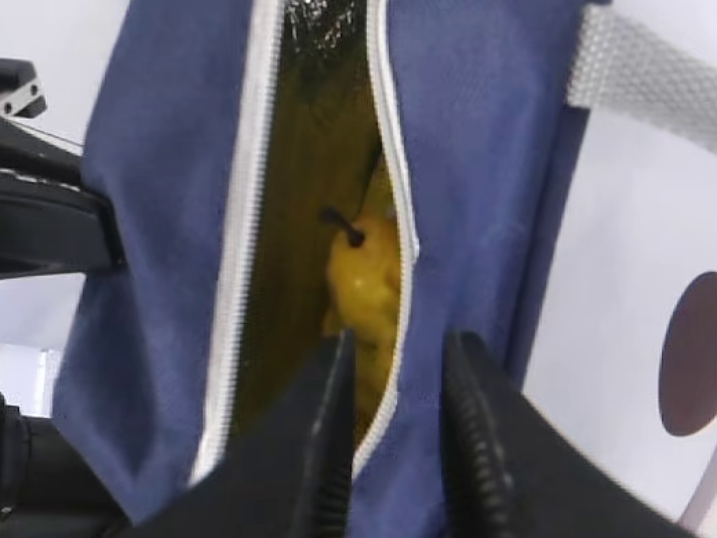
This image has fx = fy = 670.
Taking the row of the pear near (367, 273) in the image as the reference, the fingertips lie below it.
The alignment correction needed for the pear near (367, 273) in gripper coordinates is 0.7 centimetres left and 2.3 centimetres down.
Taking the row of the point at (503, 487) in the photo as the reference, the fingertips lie above it.
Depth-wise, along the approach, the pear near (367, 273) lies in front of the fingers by 8.2 centimetres.
